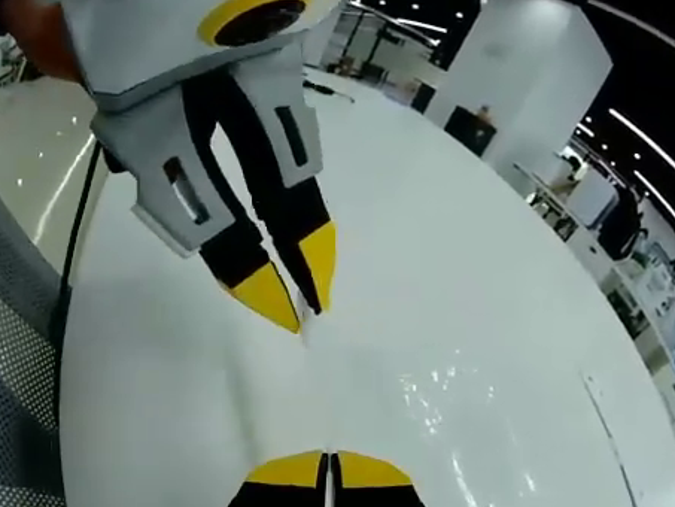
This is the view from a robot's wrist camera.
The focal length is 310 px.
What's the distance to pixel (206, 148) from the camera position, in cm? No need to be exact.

11

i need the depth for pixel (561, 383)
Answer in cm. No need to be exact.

31

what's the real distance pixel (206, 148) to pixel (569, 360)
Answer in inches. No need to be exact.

20

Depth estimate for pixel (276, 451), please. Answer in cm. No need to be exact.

15

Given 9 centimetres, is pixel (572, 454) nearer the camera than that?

nope

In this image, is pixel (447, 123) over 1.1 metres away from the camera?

yep

